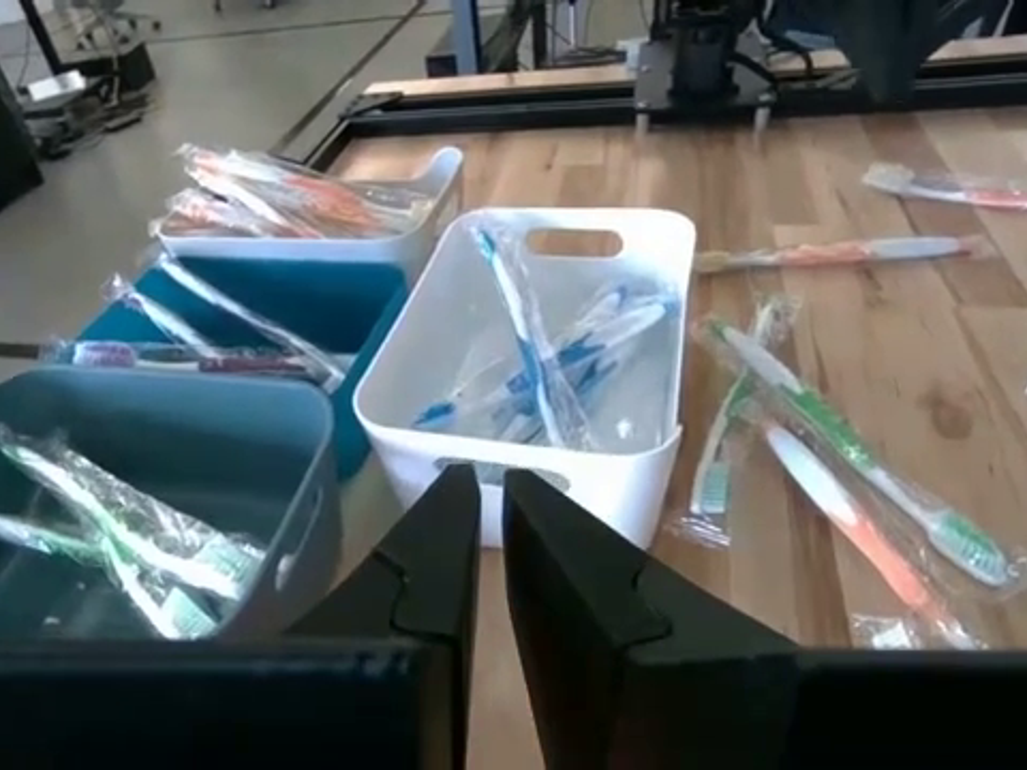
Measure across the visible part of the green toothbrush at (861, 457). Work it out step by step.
Actual span ≈ 18.6 cm
Opposite edges: (704, 327), (1009, 580)
Span in pixels = √((1009 - 704)² + (580 - 327)²) = 396 px
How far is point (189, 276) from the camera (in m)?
0.451
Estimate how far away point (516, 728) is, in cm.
26.4
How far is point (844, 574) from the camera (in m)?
0.290
